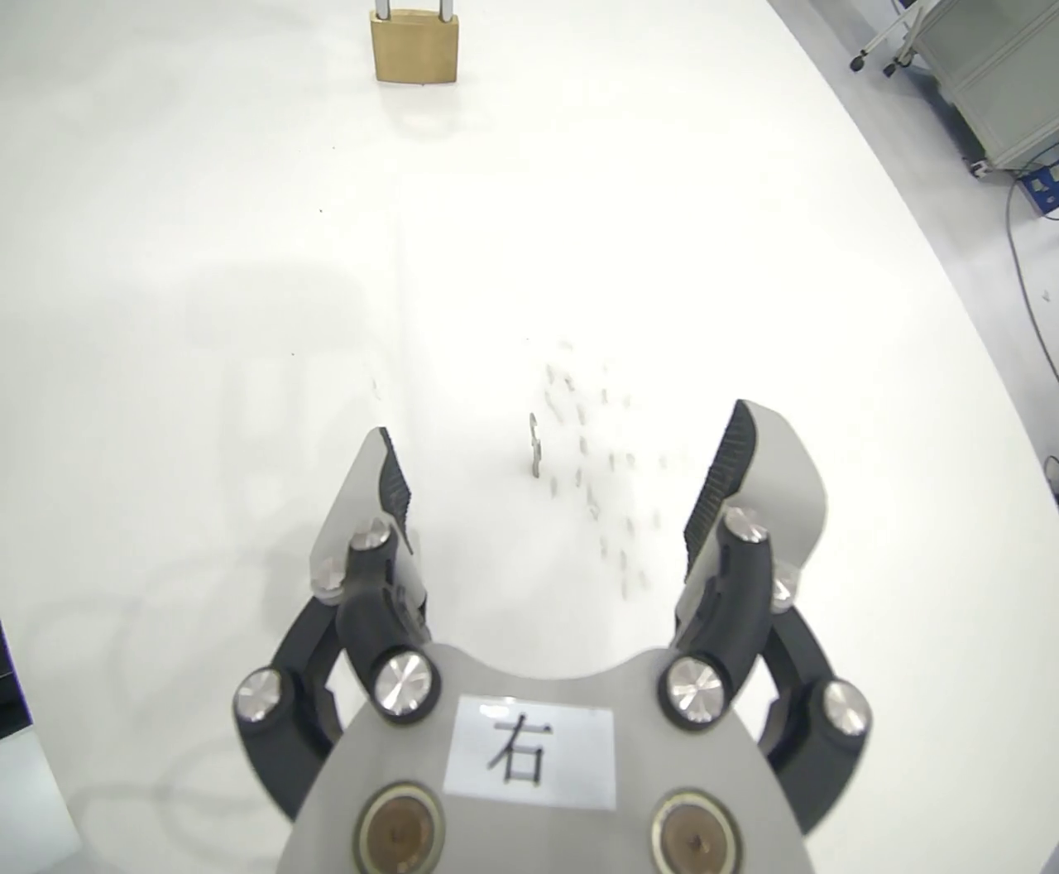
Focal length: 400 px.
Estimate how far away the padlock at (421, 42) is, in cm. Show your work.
Physical size ≈ 4.5 cm
Endpoints: (371, 42), (458, 42)
Size in pixels = 458 - 371 = 87 px
Depth = focal length · physical size / size in pixels = 400 · 4.5 / 87 = 20.7 cm
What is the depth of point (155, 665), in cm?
12.8
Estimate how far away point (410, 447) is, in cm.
16.7
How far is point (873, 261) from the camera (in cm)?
26.6
